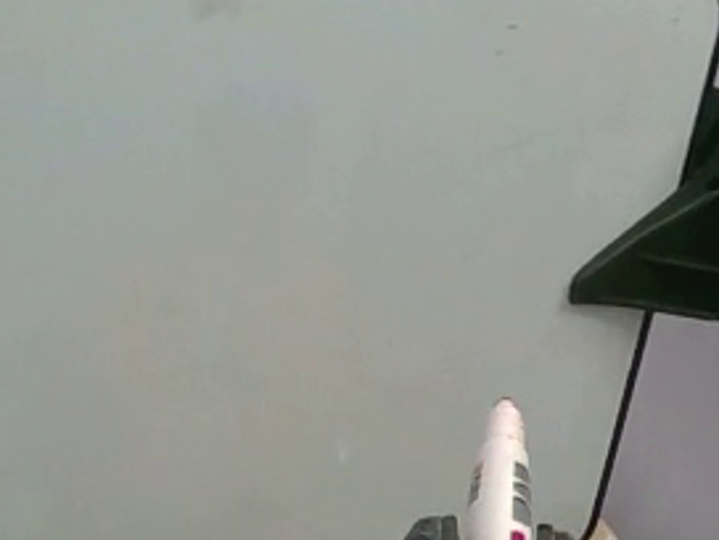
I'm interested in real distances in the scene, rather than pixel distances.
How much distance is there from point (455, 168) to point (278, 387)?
106 millimetres

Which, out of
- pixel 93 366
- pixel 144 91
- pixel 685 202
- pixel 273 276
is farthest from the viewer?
pixel 685 202

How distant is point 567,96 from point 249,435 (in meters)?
0.180

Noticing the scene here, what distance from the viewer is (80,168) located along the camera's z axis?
31.9 cm

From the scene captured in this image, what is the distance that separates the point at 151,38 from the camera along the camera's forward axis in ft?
1.035

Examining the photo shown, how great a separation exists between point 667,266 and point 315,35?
0.207 metres

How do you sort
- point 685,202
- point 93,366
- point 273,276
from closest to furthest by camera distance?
point 93,366, point 273,276, point 685,202

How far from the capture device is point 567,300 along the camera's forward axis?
0.465 m

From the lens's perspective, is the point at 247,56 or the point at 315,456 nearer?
the point at 247,56

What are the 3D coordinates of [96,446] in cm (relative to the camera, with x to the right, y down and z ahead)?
(-8.9, 6.1, 36.5)

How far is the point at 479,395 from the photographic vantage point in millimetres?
462

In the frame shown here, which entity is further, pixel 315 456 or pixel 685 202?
pixel 685 202

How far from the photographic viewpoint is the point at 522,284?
44.6cm

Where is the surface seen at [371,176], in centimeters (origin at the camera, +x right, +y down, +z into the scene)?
(0.5, -3.2, 38.0)

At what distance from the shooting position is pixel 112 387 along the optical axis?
0.357 m

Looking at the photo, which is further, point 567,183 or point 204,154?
point 567,183

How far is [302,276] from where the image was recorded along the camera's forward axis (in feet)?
1.253

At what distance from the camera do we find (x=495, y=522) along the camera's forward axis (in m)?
0.142

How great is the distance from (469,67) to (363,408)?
14.1 cm

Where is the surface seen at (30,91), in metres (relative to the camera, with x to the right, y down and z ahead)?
(-0.087, -0.046, 0.303)

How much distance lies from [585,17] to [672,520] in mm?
574

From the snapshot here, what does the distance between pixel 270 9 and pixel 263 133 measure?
3.9 cm

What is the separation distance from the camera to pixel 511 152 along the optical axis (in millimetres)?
411
